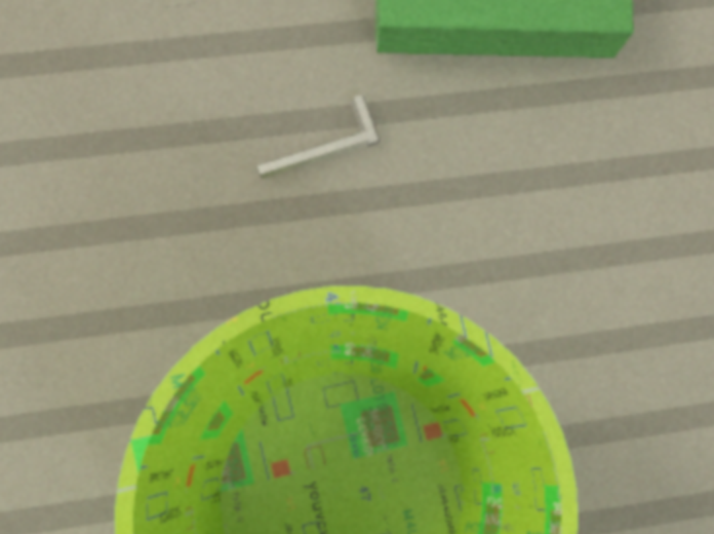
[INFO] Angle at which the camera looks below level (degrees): 78
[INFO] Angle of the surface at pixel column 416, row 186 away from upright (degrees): 90
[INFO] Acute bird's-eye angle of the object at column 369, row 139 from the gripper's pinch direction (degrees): 20
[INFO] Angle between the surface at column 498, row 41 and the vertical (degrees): 0
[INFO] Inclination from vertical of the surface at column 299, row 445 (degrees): 90
